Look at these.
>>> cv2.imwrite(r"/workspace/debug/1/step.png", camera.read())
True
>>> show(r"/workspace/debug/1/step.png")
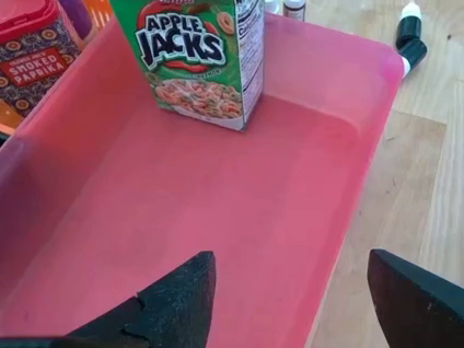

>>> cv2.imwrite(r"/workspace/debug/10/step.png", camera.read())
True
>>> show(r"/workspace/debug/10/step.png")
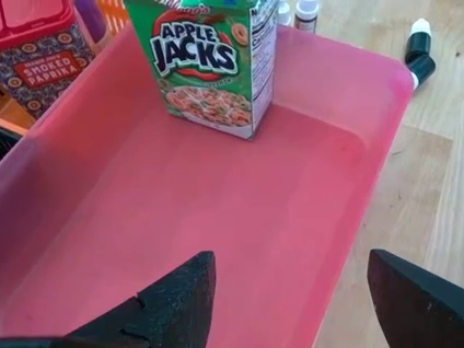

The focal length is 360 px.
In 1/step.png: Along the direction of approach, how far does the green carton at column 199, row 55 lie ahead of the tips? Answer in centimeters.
Estimated 13.2 cm.
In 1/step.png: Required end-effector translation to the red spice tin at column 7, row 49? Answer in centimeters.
Looks like 16.3 cm left, 6.9 cm up and 13.6 cm forward.
